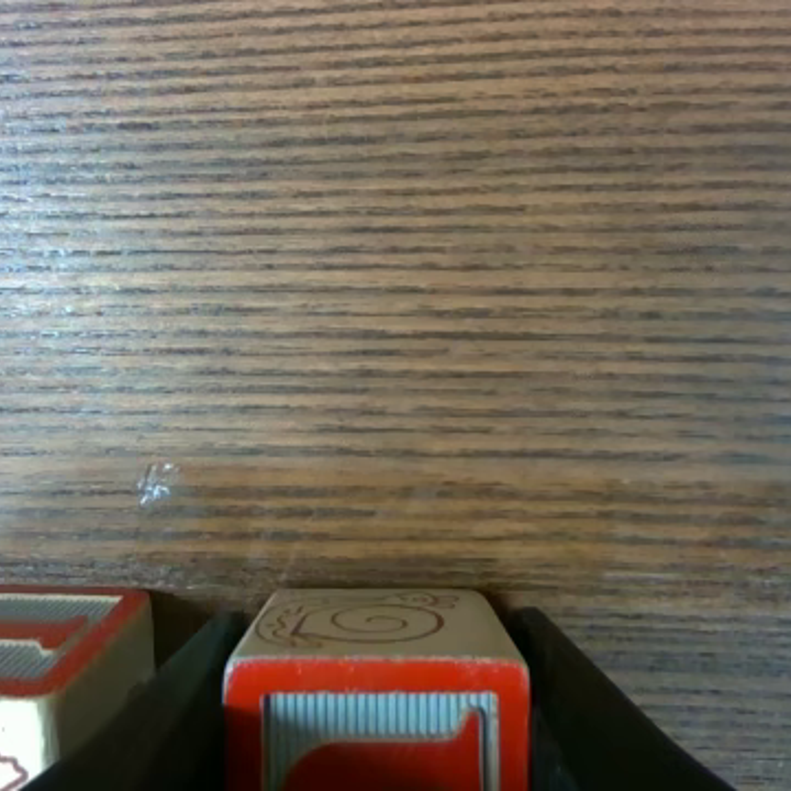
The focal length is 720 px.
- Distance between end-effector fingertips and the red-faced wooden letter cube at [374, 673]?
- 2.8 centimetres
